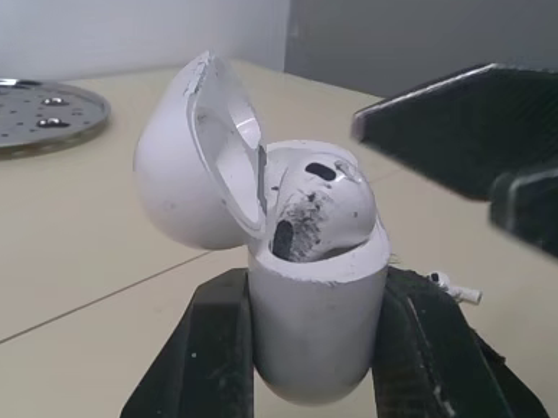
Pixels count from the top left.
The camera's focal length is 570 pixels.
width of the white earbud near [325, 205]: 1.4cm.
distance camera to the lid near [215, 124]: 7.6cm.
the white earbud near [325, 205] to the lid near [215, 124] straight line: 1.8cm.
